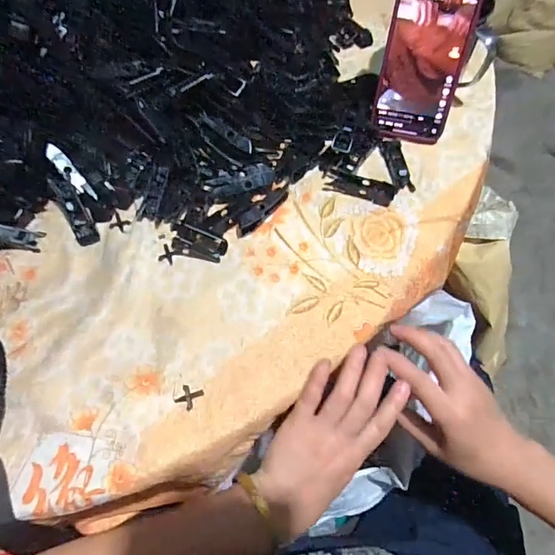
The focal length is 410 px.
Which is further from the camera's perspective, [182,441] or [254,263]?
[254,263]

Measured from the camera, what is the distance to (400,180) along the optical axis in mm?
407

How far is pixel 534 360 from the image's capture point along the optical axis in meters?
1.026

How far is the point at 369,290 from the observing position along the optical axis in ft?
1.192

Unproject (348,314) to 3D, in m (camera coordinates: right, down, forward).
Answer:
(0.061, 0.031, 0.355)

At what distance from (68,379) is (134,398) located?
0.053m

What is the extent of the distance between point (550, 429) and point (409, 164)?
915 mm

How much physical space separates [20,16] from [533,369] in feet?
3.869

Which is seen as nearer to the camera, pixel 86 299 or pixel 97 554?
pixel 97 554

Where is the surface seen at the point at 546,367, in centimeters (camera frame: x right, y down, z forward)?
(69.7, 23.1, 106.6)

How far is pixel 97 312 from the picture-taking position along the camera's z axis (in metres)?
0.349

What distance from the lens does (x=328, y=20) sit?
512 millimetres

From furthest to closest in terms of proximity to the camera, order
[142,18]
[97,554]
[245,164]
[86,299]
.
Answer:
[142,18] > [245,164] > [86,299] > [97,554]

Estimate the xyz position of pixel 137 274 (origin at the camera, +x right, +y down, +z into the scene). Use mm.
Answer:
(-123, -3, 370)

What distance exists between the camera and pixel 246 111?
0.421m

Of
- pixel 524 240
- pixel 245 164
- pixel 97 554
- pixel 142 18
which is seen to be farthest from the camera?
pixel 524 240

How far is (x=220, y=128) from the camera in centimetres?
40.3

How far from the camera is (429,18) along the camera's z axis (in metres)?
0.375

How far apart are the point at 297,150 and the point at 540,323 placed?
961mm

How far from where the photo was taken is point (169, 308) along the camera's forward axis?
1.182 ft

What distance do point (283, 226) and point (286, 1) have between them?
0.317 m

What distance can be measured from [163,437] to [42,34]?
0.420m
